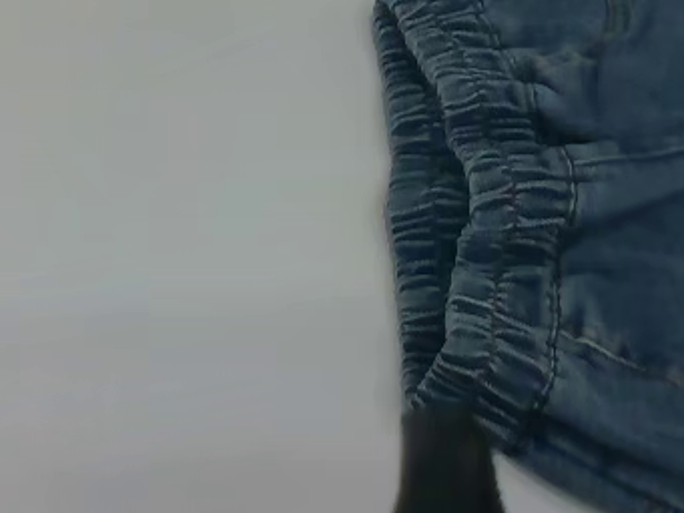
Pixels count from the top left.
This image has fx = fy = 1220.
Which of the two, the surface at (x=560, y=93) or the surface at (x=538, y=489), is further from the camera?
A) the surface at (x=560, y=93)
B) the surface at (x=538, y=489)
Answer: A) the surface at (x=560, y=93)
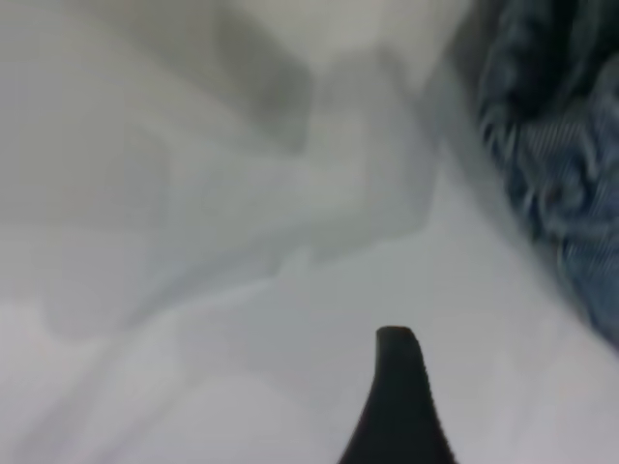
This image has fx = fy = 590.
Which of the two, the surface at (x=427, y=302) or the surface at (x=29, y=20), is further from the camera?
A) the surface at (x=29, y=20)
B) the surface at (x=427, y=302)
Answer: B) the surface at (x=427, y=302)
